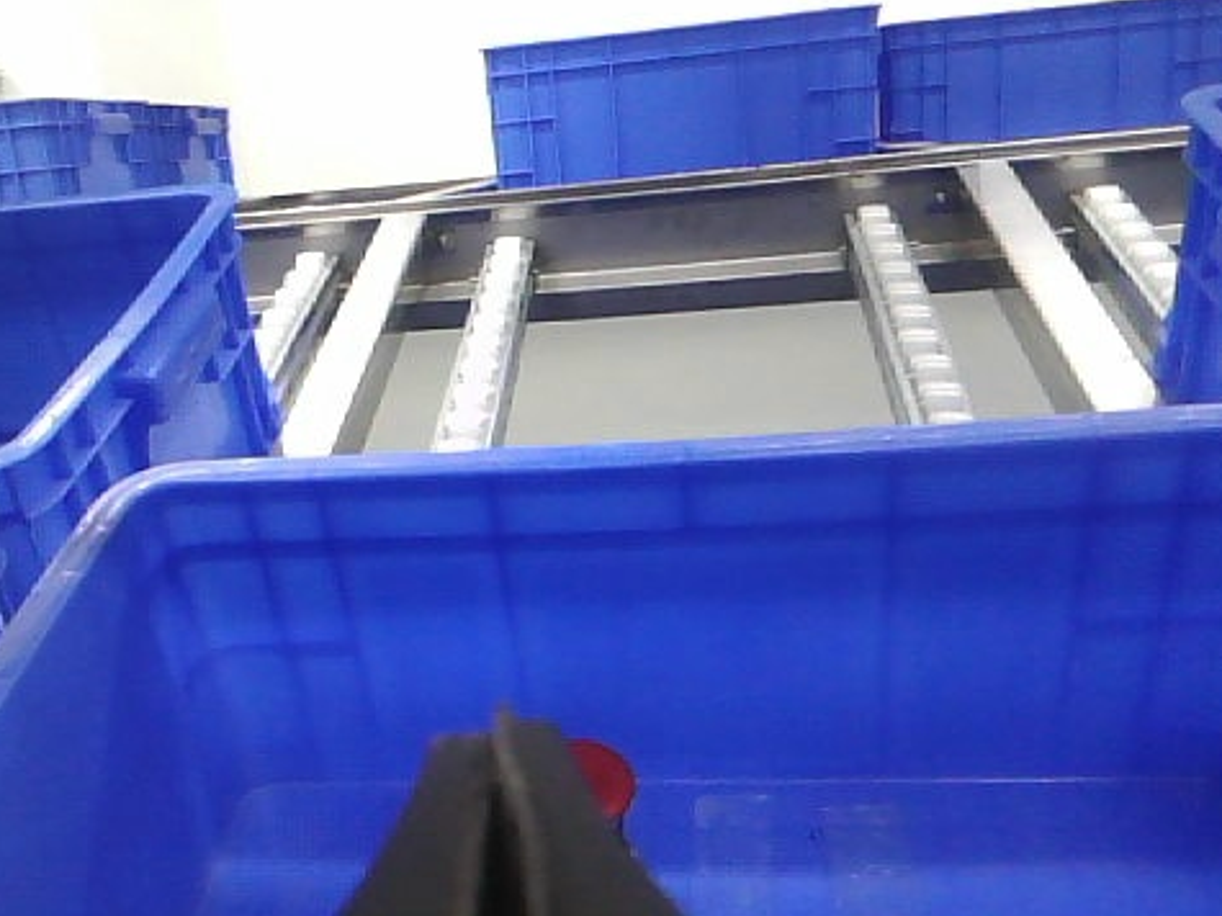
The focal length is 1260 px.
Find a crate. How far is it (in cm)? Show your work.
Pixel: (767, 88)
Edge pixels: (492, 121), (876, 78)
Apparent span = √((876 - 492)² + (121 - 78)²) = 386 px
Real span ≈ 39.4 cm
Distance from the camera = focal length × real span / apparent span = 1260 × 39.4 / 386 = 128.6 cm
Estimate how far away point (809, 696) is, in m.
0.48
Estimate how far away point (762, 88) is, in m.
1.30
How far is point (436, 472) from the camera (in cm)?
44.6
